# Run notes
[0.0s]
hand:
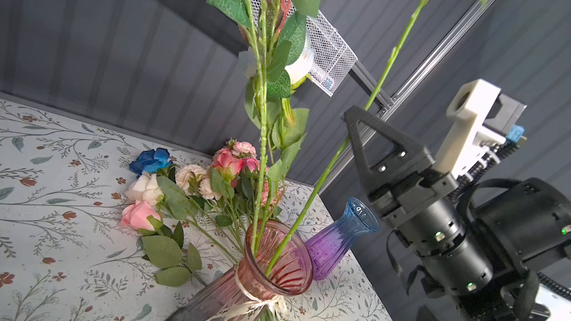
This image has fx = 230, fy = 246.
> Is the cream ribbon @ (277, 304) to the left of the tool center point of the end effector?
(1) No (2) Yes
(2) Yes
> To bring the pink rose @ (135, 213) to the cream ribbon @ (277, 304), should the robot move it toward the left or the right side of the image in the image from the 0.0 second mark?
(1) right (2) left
(1) right
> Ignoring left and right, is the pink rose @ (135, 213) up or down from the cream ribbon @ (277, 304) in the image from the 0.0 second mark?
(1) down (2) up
(2) up
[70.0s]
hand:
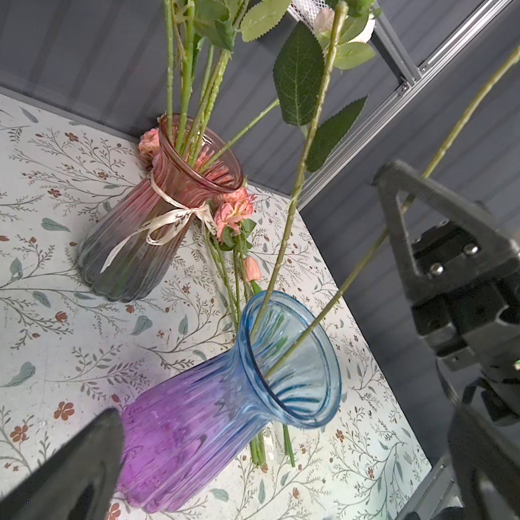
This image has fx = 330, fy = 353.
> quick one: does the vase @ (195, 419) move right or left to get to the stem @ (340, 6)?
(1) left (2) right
(2) right
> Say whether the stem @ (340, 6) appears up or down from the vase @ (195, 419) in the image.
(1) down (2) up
(2) up
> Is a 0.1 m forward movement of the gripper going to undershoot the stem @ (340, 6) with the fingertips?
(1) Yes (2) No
(1) Yes
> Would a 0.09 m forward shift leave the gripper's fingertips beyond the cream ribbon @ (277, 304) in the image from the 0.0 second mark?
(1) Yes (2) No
(2) No
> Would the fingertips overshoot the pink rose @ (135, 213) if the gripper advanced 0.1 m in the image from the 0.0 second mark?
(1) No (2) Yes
(1) No
